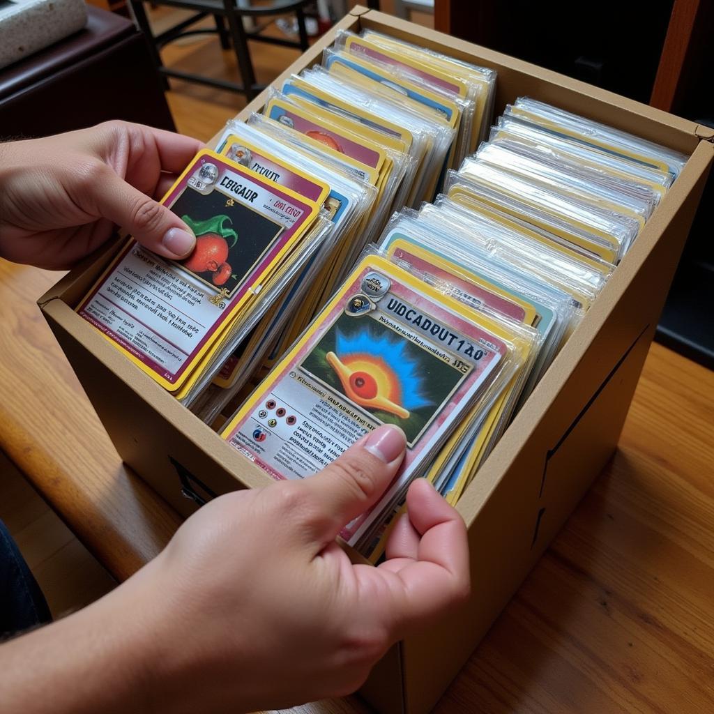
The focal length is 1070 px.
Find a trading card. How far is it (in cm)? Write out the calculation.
Location: (369, 378)
Opposite edges: (245, 454), (475, 314)
Span in the image = √((475 − 245)² + (454 − 314)²) = 269 px
Actual span ≈ 7.6 cm
Depth = focal length × actual span / span in the image = 1070 × 7.6 / 269 = 30.2 cm
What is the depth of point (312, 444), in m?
0.297
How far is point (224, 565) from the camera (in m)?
0.248
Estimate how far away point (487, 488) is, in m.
0.274
